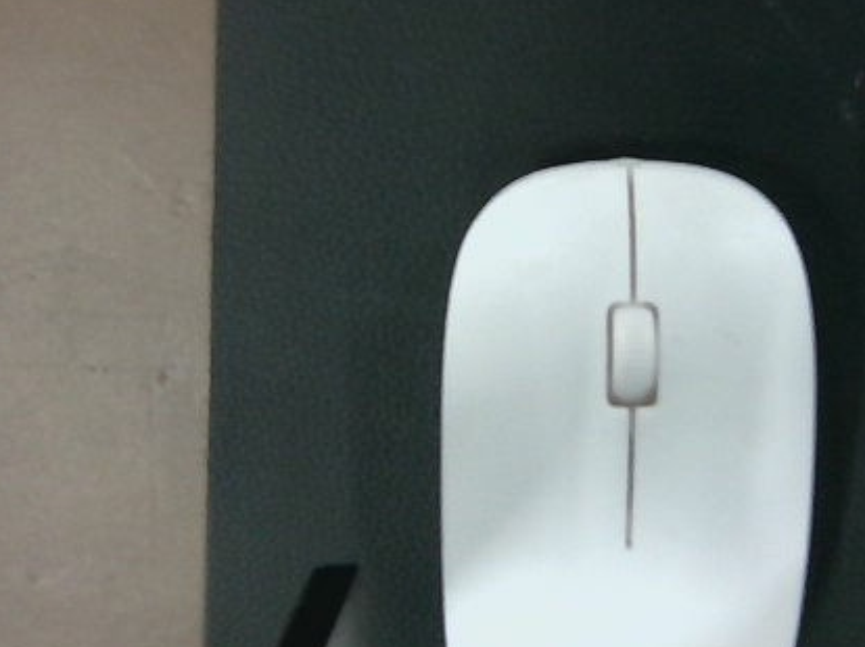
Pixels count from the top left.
Operator: Do you know how far the fingertips are from the white mouse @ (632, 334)?
Options: 0.005 m | 0.046 m | 0.021 m | 0.010 m
Robot: 0.046 m
